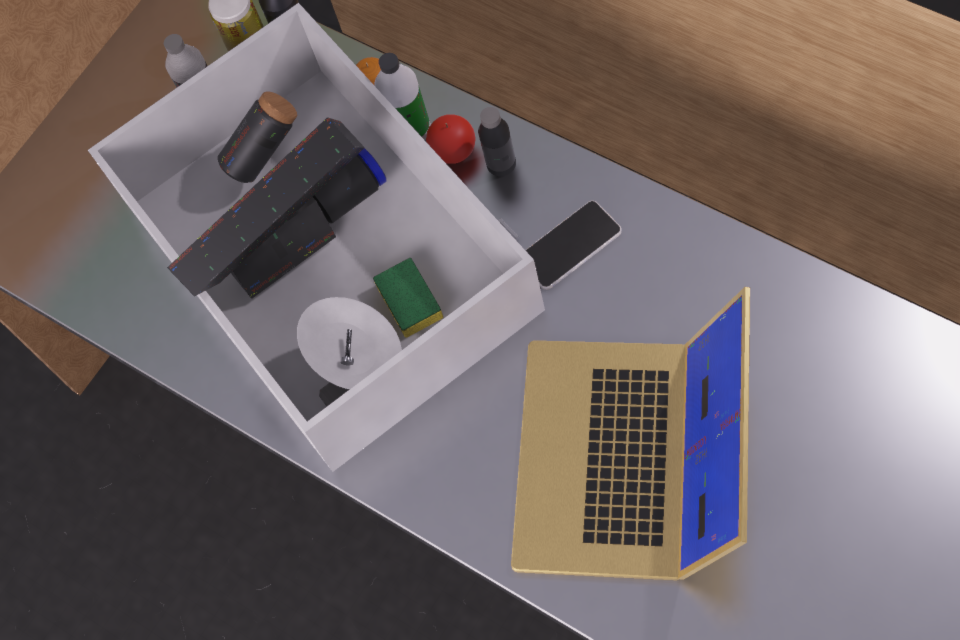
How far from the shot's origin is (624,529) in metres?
2.065

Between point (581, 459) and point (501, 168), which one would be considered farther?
point (501, 168)

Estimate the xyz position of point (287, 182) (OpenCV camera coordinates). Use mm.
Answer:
(-260, -186, 1995)

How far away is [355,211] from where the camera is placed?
2347 mm

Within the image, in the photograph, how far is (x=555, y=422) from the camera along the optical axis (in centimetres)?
214.5

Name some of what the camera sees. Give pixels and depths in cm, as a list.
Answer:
- jar (350, 186): 229.2 cm

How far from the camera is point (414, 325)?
2.221m

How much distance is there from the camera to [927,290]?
2769 mm

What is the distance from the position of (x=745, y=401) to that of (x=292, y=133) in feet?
3.037

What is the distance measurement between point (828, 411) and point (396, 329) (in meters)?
0.651

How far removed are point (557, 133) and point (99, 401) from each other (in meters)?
1.090

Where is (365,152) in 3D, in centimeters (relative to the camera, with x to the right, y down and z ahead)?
(-17.9, -26.2, 230.7)

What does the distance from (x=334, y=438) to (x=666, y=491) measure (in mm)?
475

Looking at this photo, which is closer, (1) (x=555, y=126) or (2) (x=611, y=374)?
(2) (x=611, y=374)

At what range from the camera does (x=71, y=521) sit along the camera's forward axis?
2884mm

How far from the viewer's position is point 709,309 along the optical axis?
2.199 meters

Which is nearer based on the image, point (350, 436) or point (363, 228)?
point (350, 436)

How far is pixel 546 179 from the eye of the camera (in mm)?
2328
